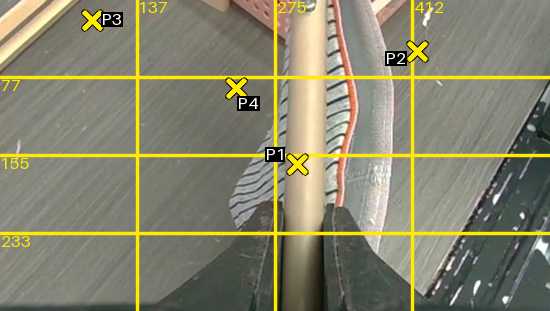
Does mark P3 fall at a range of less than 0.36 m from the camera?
no
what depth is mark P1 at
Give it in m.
0.134 m
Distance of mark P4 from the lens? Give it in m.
0.560 m
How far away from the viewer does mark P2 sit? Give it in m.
0.595 m
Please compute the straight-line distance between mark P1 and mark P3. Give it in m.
0.515 m
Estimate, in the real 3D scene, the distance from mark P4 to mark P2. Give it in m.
0.203 m
